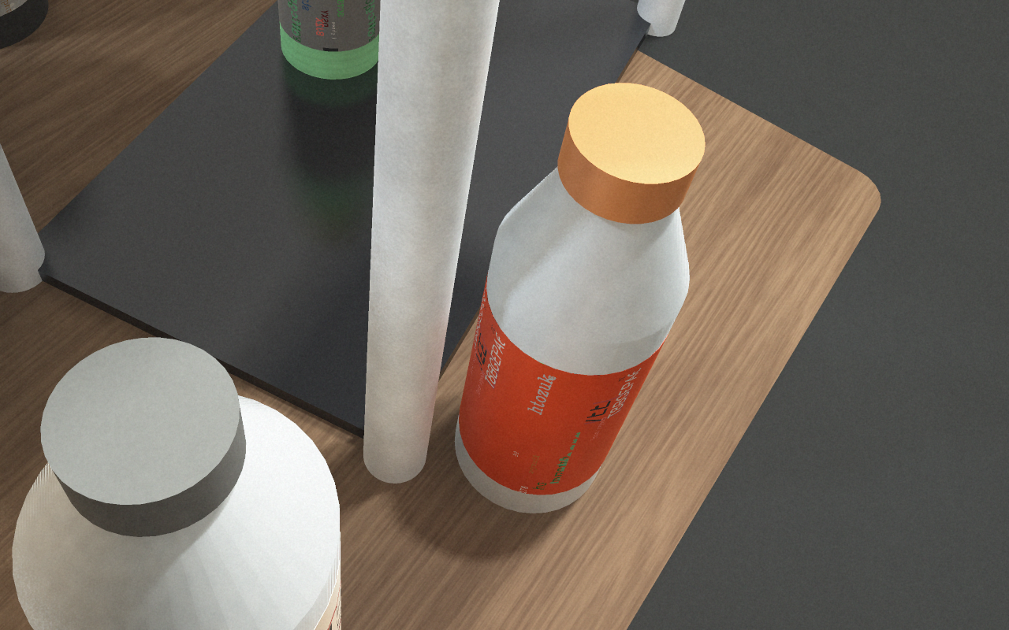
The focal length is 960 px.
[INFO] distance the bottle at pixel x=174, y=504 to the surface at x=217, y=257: 211 mm
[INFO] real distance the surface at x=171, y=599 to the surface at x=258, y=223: 212 mm
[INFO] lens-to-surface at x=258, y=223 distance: 358 mm
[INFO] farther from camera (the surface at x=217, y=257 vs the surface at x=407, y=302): The surface at x=217, y=257
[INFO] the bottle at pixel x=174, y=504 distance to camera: 149 mm
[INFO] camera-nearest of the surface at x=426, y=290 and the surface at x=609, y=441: The surface at x=426, y=290
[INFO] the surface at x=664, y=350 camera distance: 359 mm
